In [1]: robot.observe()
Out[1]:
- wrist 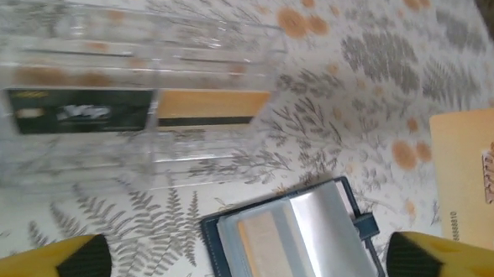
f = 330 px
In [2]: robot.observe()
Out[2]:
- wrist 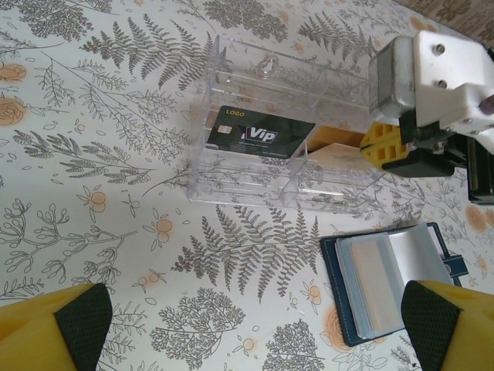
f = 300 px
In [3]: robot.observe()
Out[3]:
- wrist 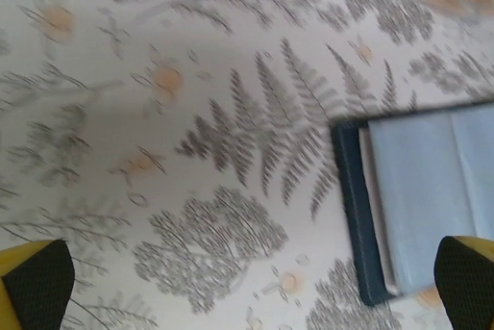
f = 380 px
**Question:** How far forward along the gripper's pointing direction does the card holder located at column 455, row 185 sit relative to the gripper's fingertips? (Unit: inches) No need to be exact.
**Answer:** 5in.

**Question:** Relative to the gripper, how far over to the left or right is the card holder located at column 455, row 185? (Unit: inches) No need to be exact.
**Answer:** 5in right.

